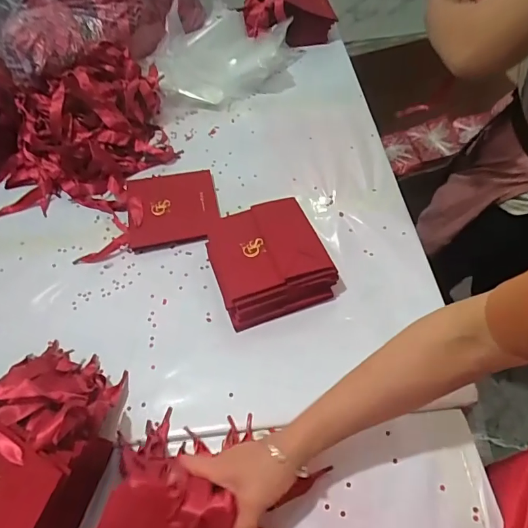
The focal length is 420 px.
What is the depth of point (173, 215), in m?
0.66
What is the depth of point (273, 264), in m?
0.55
